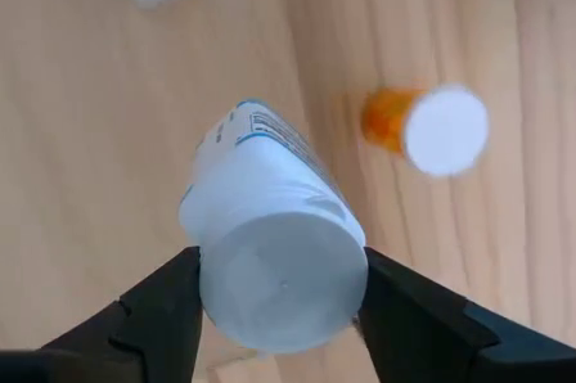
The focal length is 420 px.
**If the robot pushed the white cap located at column 448, row 122 sideways toward the bottle located at column 270, row 225, would it push to the right or left, as seen by the camera?**
left

**After the wrist spins the camera half a turn around its viewing axis, where would the bottle located at column 270, row 225 be relative to the white cap located at column 448, row 122: left or right?**
right

